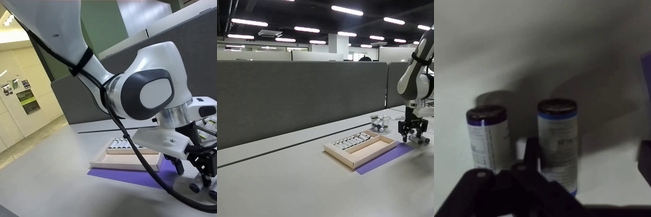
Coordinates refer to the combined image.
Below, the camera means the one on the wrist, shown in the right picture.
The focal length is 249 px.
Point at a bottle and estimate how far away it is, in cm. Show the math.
Position in the image: (559, 146)
Opposite edges: (540, 147), (578, 147)
Apparent span = 578 - 540 = 38 px
True span ~ 2.2 cm
Depth = focal length * true span / apparent span = 249 * 2.2 / 38 = 14.4 cm
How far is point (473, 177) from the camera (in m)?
0.11
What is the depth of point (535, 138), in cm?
15.8
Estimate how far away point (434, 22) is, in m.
0.14
